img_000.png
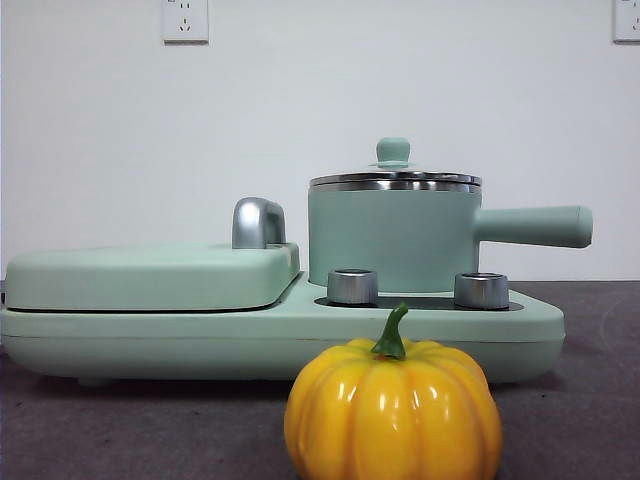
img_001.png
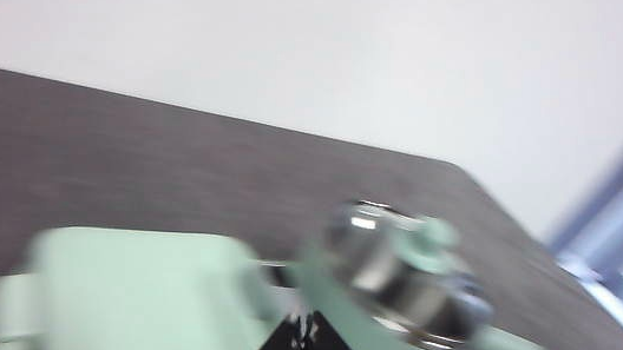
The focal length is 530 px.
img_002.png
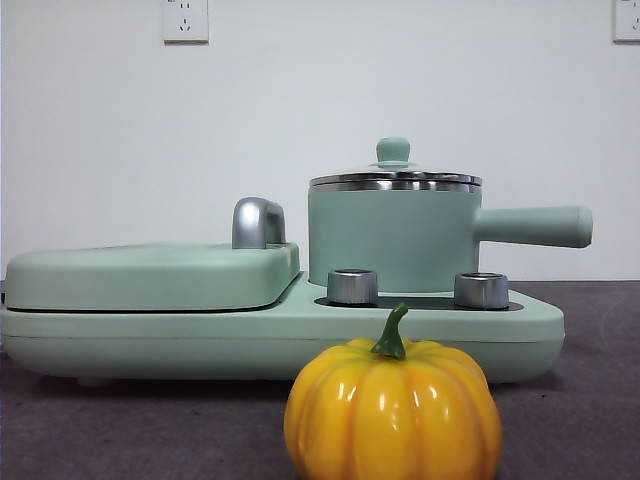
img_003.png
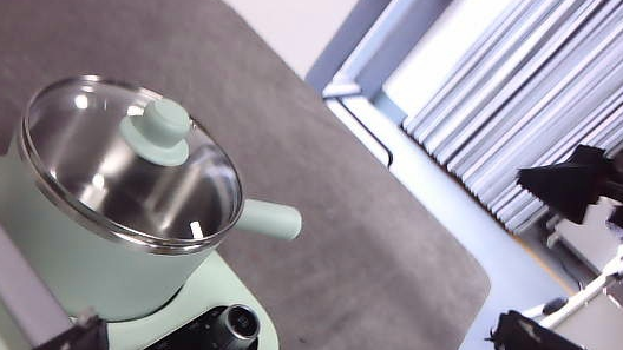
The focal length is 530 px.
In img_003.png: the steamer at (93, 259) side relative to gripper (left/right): left
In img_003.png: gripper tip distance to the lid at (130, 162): 25.9 cm
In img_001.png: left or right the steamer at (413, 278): right
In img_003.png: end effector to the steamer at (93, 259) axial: 19.2 cm
